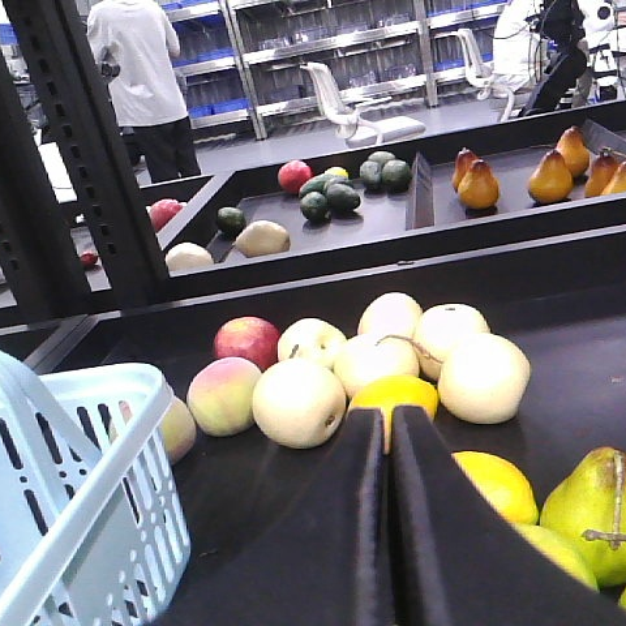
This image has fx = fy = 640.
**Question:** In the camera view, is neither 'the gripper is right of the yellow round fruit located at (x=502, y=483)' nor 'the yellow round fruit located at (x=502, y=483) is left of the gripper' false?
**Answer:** No

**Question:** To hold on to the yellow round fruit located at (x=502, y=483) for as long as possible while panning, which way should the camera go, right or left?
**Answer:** Right

